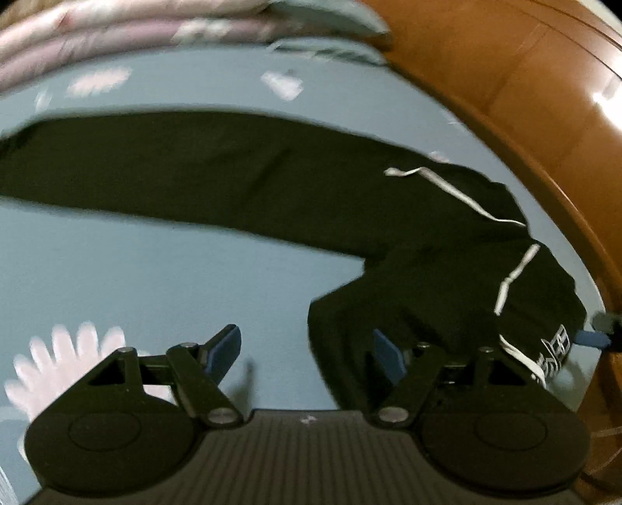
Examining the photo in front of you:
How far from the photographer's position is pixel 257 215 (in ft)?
0.905

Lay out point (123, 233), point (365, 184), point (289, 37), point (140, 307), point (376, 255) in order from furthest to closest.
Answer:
point (289, 37) > point (365, 184) > point (376, 255) > point (123, 233) > point (140, 307)

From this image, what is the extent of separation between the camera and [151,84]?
1.348 feet

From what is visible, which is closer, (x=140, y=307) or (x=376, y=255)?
(x=140, y=307)

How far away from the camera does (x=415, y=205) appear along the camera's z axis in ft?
1.149

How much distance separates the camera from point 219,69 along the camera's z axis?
1.657 ft

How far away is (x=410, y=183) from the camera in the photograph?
1.245 feet

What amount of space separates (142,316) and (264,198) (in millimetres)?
166

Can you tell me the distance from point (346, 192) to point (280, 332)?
7.32 inches

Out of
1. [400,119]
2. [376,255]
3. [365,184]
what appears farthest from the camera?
[400,119]

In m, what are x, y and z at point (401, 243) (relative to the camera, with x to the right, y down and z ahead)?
(0.099, -0.018, 0.294)

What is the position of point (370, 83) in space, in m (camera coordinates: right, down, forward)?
(0.170, -0.485, 0.674)

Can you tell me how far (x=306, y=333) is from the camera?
0.223 meters

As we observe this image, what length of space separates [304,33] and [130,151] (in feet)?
2.581

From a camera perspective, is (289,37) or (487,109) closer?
(487,109)

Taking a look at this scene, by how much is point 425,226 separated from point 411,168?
129mm

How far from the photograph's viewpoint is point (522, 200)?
51.9 centimetres

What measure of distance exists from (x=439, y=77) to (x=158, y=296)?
37.59 inches

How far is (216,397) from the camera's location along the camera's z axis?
0.070 meters

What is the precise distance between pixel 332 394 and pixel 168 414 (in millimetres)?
159

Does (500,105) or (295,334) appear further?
(500,105)

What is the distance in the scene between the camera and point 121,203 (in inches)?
9.67

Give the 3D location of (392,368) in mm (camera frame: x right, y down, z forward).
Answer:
(38, 48, 119)
